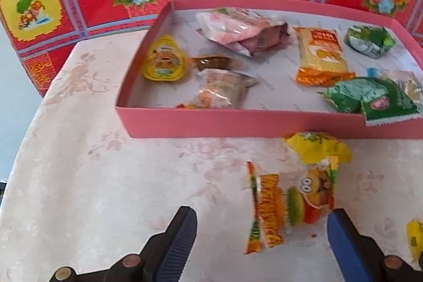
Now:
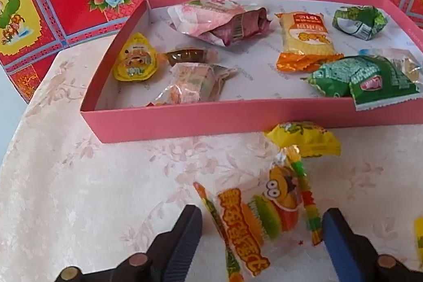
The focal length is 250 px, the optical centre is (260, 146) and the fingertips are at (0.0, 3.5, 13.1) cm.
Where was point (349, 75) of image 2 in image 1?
[361, 94]
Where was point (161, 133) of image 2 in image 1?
[191, 133]
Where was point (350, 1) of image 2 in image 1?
[361, 19]
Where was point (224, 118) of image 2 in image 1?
[251, 124]
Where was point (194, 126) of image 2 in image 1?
[223, 129]
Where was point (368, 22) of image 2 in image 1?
[377, 43]
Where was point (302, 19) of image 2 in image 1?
[319, 36]
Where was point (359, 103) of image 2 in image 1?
[369, 119]
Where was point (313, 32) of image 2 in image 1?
[329, 50]
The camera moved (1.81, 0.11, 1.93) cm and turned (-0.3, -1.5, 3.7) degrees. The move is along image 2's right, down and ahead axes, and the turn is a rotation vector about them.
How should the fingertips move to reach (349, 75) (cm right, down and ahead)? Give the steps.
In image 1: (361, 94)
Lens distortion: too large to triangulate
Depth ≈ 13.6 cm
Right of the camera ≈ 5.2 cm
Down from the camera ≈ -4.2 cm
Offset = (right, down, depth) − fingertips = (5.2, -4.2, 13.6) − (0.0, 3.5, 13.1) = (5.2, -7.7, 0.5) cm
Between the fingers? no
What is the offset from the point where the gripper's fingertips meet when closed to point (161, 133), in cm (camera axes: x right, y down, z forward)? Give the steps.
In image 1: (191, 133)
Lens distortion: too large to triangulate
Depth ≈ 14.2 cm
Right of the camera ≈ -6.0 cm
Down from the camera ≈ -0.8 cm
Offset = (right, down, depth) − fingertips = (-6.0, -0.8, 14.2) − (0.0, 3.5, 13.1) = (-6.0, -4.3, 1.1) cm
Between the fingers? no
